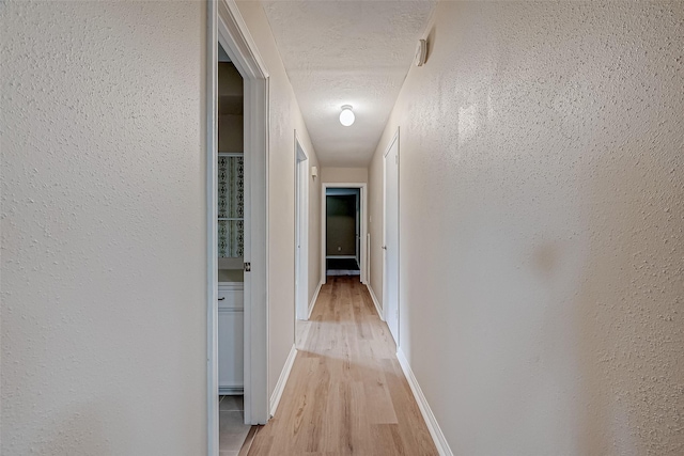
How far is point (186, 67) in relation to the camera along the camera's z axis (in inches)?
37.1

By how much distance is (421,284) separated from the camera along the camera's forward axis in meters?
2.07

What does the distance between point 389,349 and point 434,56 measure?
7.87ft

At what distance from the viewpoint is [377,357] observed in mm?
2883

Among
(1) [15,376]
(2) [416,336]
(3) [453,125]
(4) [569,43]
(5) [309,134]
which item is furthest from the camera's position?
(5) [309,134]

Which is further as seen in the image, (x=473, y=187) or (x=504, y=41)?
(x=473, y=187)

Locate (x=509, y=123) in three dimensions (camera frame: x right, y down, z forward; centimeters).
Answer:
(50, -32, 101)

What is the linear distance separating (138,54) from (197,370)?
87 centimetres

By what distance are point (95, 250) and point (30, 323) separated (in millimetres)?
160

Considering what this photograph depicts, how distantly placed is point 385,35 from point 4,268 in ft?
6.76

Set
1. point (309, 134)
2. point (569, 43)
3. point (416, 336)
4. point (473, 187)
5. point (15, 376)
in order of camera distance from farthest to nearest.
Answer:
point (309, 134)
point (416, 336)
point (473, 187)
point (569, 43)
point (15, 376)

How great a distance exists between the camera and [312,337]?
11.1 ft

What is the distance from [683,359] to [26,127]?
104 centimetres

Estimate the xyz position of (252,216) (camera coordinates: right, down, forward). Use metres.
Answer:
(-0.50, -0.07, 1.86)

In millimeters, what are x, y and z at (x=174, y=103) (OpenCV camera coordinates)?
(-443, -331, 884)

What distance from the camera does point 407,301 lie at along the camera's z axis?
2518 millimetres

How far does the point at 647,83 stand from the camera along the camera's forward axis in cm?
55

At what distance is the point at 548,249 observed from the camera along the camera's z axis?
810 millimetres

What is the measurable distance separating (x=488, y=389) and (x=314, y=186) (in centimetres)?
412

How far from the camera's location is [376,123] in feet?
12.0

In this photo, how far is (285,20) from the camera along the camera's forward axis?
1.84 metres

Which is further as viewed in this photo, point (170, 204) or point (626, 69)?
point (170, 204)

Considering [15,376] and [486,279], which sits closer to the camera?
[15,376]
